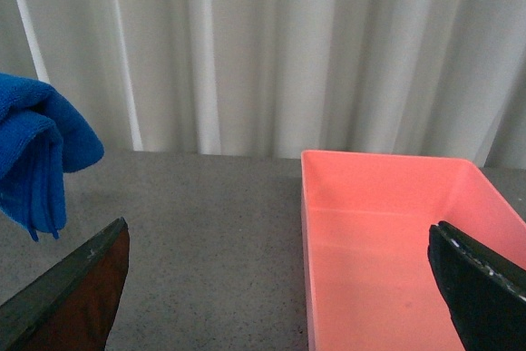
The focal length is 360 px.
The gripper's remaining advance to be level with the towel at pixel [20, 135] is 15.6 cm.
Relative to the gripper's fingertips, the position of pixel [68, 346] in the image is lower.
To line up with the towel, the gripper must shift left.
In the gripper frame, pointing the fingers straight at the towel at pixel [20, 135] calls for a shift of 17.2 cm to the left and 5.3 cm down.
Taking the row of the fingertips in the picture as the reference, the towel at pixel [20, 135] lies above it.
